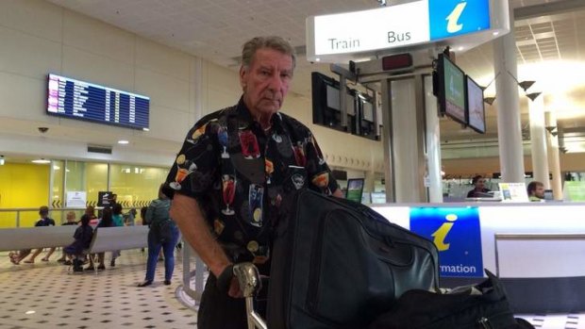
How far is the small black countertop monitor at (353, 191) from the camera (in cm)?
742.6
